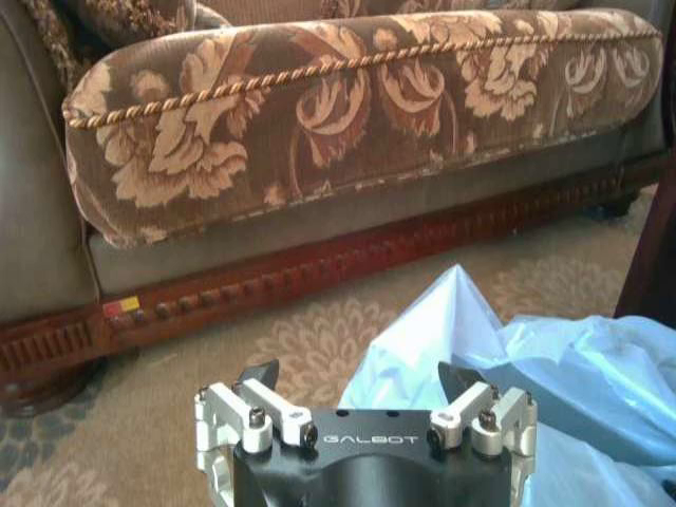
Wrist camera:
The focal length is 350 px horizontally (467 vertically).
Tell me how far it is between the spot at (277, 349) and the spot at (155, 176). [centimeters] 35.9
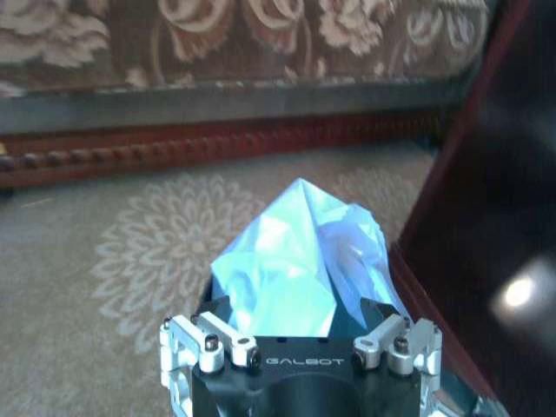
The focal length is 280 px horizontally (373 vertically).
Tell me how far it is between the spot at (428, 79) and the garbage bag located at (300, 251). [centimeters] 77.0
